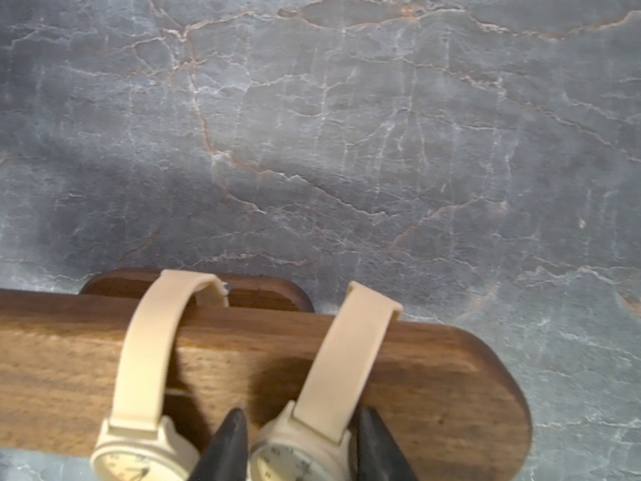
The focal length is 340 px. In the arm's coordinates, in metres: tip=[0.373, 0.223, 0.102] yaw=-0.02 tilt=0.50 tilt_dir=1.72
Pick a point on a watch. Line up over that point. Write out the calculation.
Watch: pixel (301, 471)
Spot straight below the gripper: (300, 431)
Error right in the picture: about 0.000 m
Error up in the picture: about -0.007 m
Picture right, in the arm's axes = (cos(yaw), sin(yaw)) = (cos(-0.02), sin(-0.02)) = (1.000, -0.020)
Picture up, in the arm's axes = (-sin(yaw), cos(yaw)) = (0.020, 1.000)
Move = error right * picture right + error up * picture up = 0.000 * (1.000, -0.020) + (-0.007) * (0.020, 1.000) = (0.000, -0.007) m
Target = tip + move = (0.373, 0.223) + (0.000, -0.007) = (0.373, 0.216) m
Distance to move = sqrt(0.000^2 + (-0.007)^2) = 0.007 m
Lined up before moving (within 0.02 m)? 0.007 < 0.02, so yes
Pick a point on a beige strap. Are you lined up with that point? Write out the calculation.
Beige strap: pixel (344, 360)
Spot straight below the gripper: (300, 431)
Error right in the picture: about 0.012 m
Error up in the picture: about 0.019 m
Picture right, in the arm's axes = (cos(yaw), sin(yaw)) = (cos(-0.02), sin(-0.02)) = (1.000, -0.020)
Picture up, in the arm's axes = (-sin(yaw), cos(yaw)) = (0.020, 1.000)
Move = error right * picture right + error up * picture up = 0.012 * (1.000, -0.020) + 0.019 * (0.020, 1.000) = (0.012, 0.019) m
Target = tip + move = (0.373, 0.223) + (0.012, 0.019) = (0.385, 0.242) m
Distance to move = sqrt(0.012^2 + 0.019^2) = 0.022 m
Lined up (within 0.02 m)? 0.022 >= 0.02, so no
